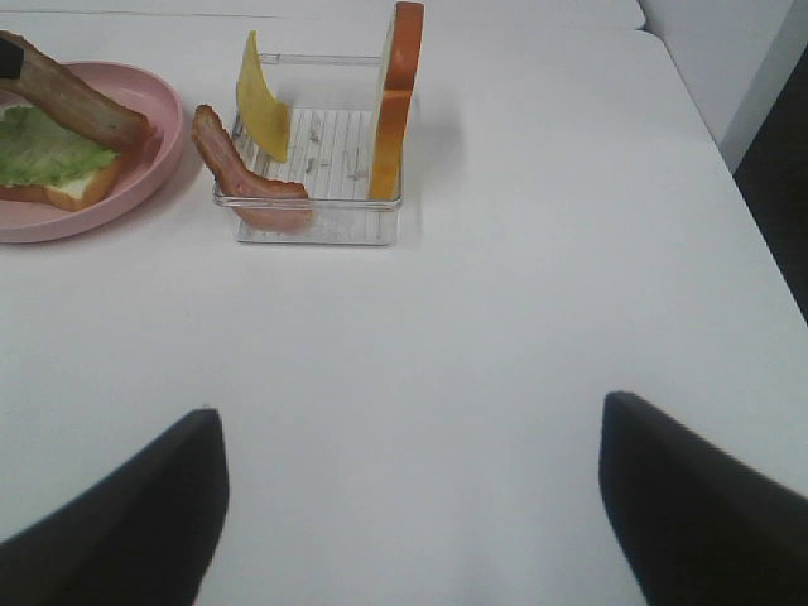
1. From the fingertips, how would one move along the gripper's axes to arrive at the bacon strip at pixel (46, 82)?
left 0.244 meters, then up 0.042 meters, then forward 0.372 meters
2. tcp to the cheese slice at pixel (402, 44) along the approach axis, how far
0.347 meters
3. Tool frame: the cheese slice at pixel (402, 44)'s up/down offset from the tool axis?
up 0.068 meters
